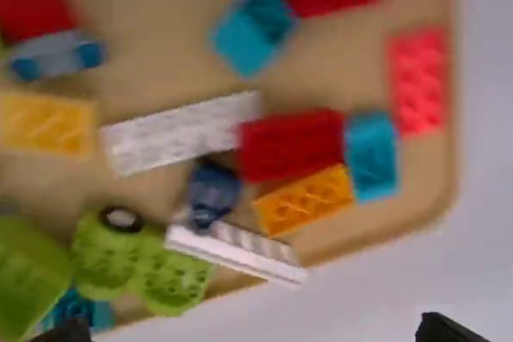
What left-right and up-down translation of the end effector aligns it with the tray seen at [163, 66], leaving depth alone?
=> Left 0.055 metres and up 0.061 metres.
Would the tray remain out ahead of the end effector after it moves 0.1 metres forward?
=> Yes.
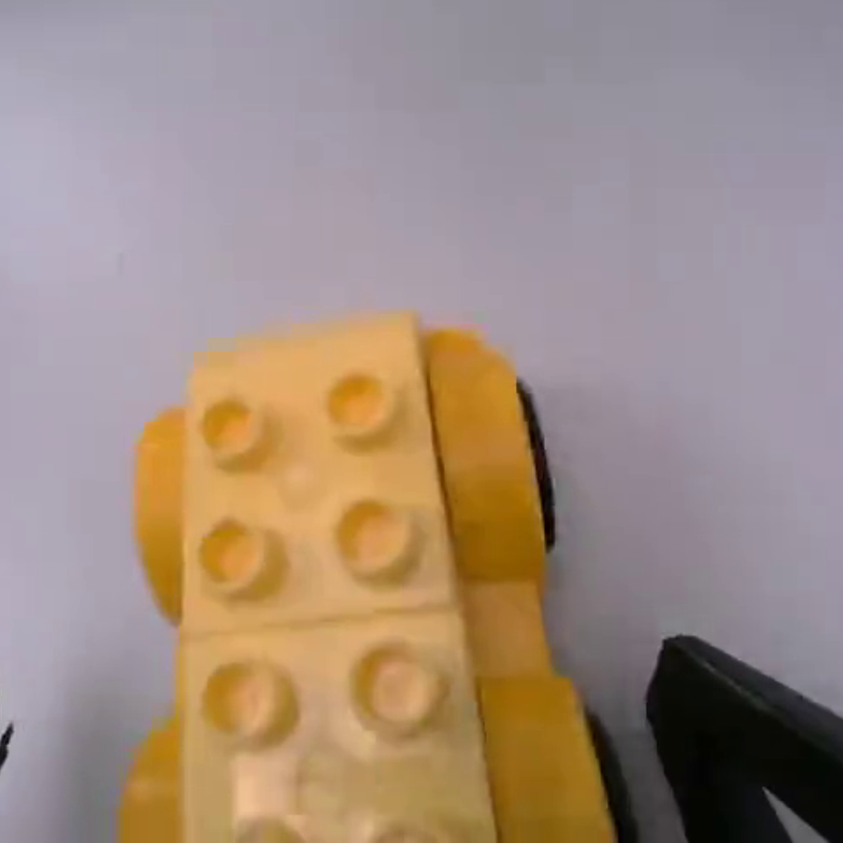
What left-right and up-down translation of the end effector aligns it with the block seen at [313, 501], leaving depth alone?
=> Left 0.002 metres and up 0.029 metres.
